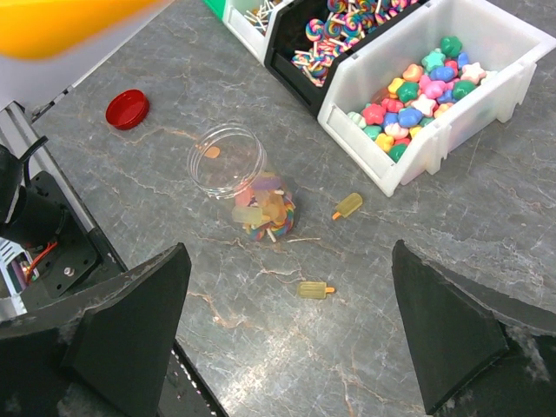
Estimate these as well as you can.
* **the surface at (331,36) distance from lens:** 0.443 meters
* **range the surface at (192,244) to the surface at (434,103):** 0.294 meters
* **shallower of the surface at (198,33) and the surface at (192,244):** the surface at (192,244)
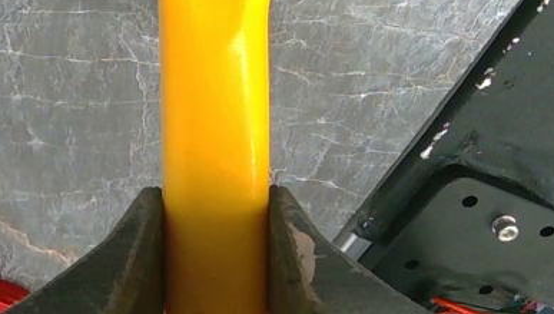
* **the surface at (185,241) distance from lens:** 0.127 meters
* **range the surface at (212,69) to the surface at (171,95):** 0.010 meters
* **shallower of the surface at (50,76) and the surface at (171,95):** the surface at (171,95)
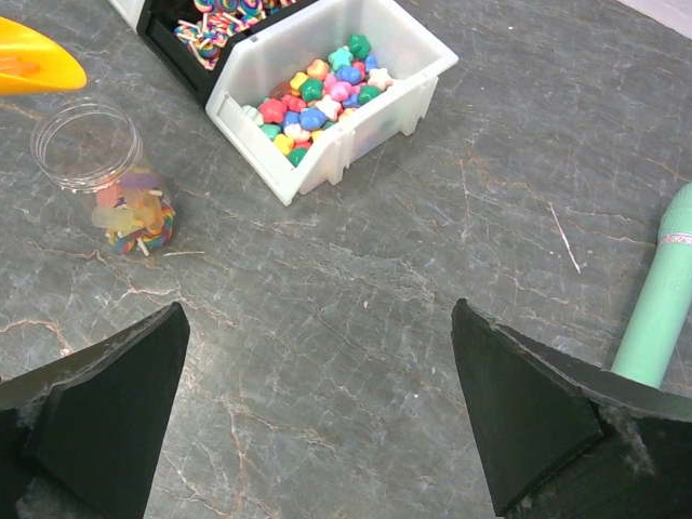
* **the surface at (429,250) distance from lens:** 0.403 meters
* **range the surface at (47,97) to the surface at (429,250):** 0.390 meters
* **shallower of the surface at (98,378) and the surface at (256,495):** the surface at (98,378)
